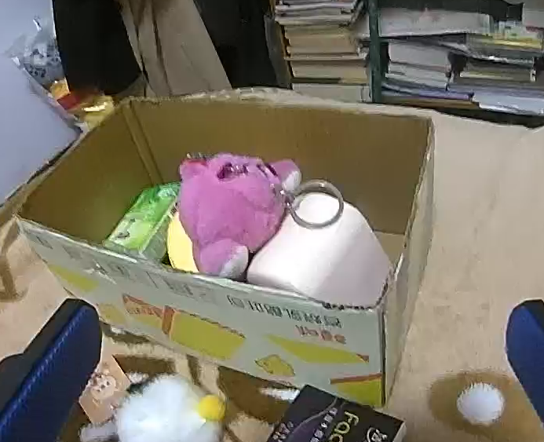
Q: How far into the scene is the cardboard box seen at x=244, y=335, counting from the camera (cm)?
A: 25.9 cm
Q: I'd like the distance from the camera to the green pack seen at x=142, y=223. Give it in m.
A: 0.363 m
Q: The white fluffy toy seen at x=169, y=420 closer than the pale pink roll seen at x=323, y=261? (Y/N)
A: N
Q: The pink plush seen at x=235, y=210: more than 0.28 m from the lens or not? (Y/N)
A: N
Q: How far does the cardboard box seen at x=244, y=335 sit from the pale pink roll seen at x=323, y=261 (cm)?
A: 7.4 cm
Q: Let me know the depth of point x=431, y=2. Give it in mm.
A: 989 mm
